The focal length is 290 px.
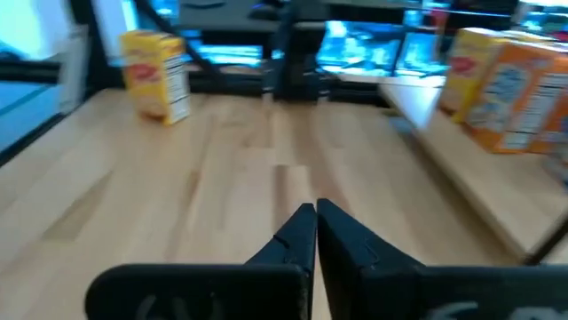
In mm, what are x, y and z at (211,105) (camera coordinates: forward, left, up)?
(516, 138, 99)

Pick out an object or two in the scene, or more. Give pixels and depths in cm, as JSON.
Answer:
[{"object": "yellow box", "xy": [156, 74], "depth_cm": 40.0}]

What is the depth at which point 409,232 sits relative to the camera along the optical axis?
0.30 m

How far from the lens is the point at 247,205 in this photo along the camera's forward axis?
31.6cm

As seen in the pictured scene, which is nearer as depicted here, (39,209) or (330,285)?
(330,285)

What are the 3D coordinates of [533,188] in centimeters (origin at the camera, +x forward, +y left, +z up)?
(31.1, -26.8, -3.1)

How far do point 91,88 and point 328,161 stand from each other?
45.5 centimetres

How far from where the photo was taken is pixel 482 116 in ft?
1.24

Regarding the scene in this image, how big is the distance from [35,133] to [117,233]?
0.25 meters

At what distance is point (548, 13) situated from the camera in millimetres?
2286

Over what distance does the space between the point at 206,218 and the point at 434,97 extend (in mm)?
448

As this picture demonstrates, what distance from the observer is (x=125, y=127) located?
1.407 ft

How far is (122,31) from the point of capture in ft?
1.65

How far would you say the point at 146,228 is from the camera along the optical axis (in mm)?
278

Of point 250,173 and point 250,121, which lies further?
point 250,121

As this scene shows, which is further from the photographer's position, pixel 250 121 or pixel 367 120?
pixel 367 120

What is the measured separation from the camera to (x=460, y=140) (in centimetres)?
39.0

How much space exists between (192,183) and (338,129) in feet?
0.85
